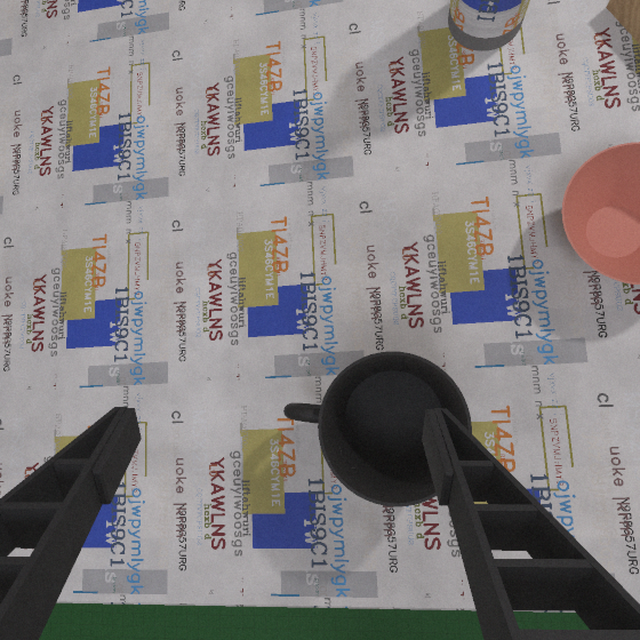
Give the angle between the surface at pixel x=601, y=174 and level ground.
Around 55 deg.
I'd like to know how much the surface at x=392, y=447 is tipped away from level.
Around 0 deg.
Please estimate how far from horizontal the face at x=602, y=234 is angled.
Around 0 deg.
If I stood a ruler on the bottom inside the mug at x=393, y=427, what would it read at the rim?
Around 7 centimeters.
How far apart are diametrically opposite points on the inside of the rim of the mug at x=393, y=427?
Around 9 centimeters.
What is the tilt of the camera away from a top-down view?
Around 12 deg.
